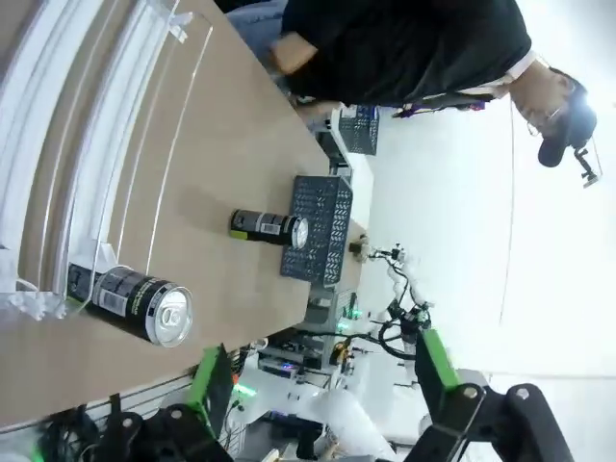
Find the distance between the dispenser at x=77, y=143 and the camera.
Maybe 298 millimetres.

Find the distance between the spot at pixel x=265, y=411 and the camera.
Maybe 985 millimetres.

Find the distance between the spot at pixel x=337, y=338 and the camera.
Maybe 2844 millimetres.

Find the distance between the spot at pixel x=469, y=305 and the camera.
Maybe 4166 millimetres.

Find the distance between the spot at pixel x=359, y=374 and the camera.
Maybe 2826 millimetres.

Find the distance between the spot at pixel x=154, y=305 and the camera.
Maybe 260 millimetres.

